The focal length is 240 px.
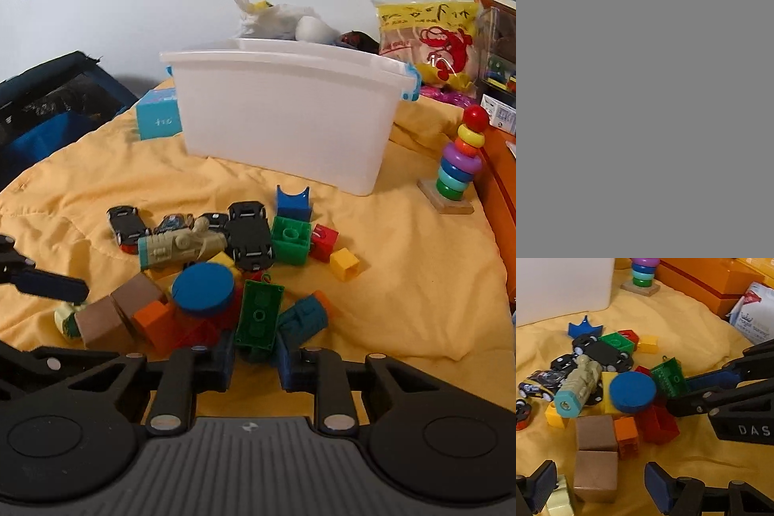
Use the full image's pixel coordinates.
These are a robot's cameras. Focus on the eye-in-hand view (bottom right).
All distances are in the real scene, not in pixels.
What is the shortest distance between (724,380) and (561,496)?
156 millimetres

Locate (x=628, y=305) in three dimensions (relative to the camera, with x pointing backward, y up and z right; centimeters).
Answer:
(-37.5, 13.1, -2.3)

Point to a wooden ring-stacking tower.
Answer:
(643, 262)

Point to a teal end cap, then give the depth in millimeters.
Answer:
(569, 403), 174 millimeters

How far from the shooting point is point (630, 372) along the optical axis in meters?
0.21

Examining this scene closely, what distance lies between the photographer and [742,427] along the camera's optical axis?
126 mm

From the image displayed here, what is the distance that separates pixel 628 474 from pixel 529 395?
0.12 metres

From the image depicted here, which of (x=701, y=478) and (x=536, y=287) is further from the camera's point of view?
(x=536, y=287)

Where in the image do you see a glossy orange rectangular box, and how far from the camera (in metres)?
(707,269), 0.389 metres

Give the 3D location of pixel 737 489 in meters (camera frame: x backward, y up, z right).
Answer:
(-0.088, -0.040, 0.040)

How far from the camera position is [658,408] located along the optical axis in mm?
207

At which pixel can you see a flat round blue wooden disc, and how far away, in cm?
(632, 391), 19.7 cm

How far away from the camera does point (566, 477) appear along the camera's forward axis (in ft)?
0.56

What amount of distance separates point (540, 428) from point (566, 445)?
0.03 metres

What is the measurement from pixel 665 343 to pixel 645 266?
0.19m

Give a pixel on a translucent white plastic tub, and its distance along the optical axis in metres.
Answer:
[522,279], 0.253 metres

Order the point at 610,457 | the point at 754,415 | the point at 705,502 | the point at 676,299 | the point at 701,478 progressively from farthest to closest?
1. the point at 676,299
2. the point at 701,478
3. the point at 610,457
4. the point at 754,415
5. the point at 705,502

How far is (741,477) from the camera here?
195 mm

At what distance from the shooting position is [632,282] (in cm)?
44.2

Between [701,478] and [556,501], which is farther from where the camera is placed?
[701,478]

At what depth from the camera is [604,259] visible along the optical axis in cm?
30.0

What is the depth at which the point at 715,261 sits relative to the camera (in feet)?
1.26
